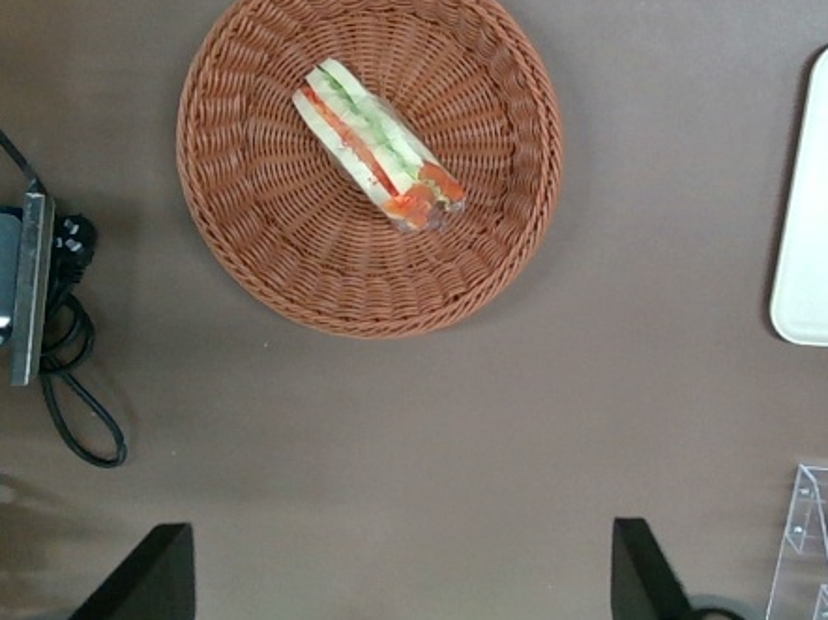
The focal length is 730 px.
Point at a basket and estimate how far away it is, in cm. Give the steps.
Position in the image: (429, 42)
Opposite edges: (178, 144), (561, 144)
Apparent size = 561 − 178 = 383 px
Actual size ≈ 28.7 cm
Depth = focal length × actual size / apparent size = 730 × 28.7 / 383 = 54.7 cm
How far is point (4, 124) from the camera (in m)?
0.59
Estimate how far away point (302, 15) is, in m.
0.55
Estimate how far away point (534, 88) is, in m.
0.54
